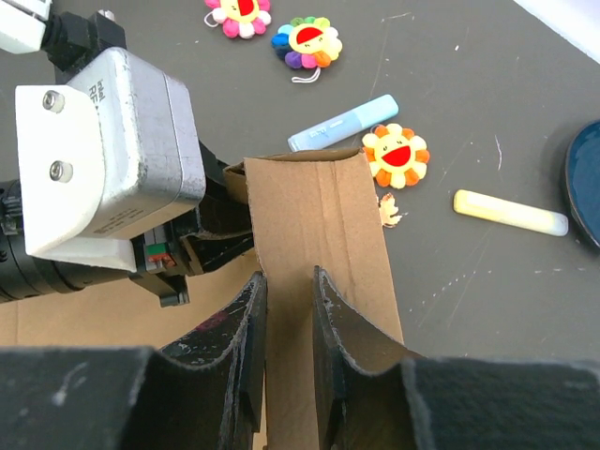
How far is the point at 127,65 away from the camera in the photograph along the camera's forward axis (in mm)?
89

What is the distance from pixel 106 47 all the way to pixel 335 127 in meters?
0.279

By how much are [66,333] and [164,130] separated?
268 millimetres

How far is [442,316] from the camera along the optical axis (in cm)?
33.6

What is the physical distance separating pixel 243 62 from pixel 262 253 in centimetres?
30.2

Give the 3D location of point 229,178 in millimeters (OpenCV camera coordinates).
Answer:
(-33, -23, 173)

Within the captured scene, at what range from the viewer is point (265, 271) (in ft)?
0.458

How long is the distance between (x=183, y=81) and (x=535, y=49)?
41.6 centimetres

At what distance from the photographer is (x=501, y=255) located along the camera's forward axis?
1.181 ft

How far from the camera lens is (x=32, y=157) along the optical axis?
0.095 m

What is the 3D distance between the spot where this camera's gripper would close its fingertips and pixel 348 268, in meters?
0.025

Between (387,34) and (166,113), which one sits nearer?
(166,113)

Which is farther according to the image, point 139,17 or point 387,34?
point 387,34

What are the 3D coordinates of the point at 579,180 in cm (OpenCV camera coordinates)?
(28.9, -4.9, 37.5)

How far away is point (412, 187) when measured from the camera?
36.7 cm

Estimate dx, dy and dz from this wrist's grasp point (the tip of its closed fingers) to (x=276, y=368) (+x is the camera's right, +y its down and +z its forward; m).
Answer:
(-0.005, 0.031, -0.017)

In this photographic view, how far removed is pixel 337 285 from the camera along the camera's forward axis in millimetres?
152

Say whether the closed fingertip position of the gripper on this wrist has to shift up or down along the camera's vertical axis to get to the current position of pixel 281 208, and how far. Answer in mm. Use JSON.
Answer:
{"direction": "up", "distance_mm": 28}

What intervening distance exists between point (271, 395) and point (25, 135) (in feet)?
0.362

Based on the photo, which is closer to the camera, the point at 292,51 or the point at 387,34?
the point at 292,51

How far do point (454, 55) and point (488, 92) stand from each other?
0.191 ft

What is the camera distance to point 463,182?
37.6cm

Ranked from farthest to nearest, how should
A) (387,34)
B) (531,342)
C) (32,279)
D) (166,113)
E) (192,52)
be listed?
1. (387,34)
2. (192,52)
3. (531,342)
4. (32,279)
5. (166,113)

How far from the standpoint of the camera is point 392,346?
0.076m

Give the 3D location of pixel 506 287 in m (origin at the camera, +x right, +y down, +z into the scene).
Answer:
(0.200, 0.057, 0.352)

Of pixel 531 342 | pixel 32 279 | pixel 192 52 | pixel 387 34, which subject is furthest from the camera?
pixel 387 34

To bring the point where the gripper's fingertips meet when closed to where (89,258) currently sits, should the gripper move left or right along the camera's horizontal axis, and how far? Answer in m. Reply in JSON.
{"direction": "left", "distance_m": 0.063}
